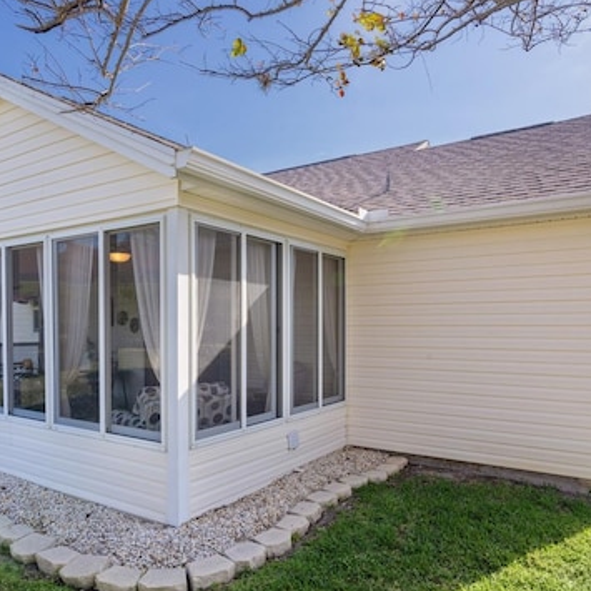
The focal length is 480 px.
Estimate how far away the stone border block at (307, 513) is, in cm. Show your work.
Edges: (296, 504), (321, 516)
Actual size ≈ 25.5 cm
Size in pixels = √((321 − 296)² + (516 − 504)²) = 28 px
Depth = focal length × actual size ÷ size in pixels = 480 × 25.5 ÷ 28 = 437.1 cm
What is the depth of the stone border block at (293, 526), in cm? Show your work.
Edges: (282, 518), (308, 530)
Actual size ≈ 24.6 cm
Size in pixels = √((308 − 282)² + (530 − 518)²) = 29 px
Depth = focal length × actual size ÷ size in pixels = 480 × 24.6 ÷ 29 = 407.2 cm
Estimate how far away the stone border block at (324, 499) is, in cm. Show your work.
Edges: (310, 493), (336, 505)
Actual size ≈ 27.7 cm
Size in pixels = √((336 − 310)² + (505 − 493)²) = 29 px
Depth = focal length × actual size ÷ size in pixels = 480 × 27.7 ÷ 29 = 458.5 cm
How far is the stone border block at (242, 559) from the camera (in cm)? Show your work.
Edges: (224, 554), (266, 554)
Actual size ≈ 30.9 cm
Size in pixels = 266 − 224 = 42 px
Depth = focal length × actual size ÷ size in pixels = 480 × 30.9 ÷ 42 = 353.1 cm
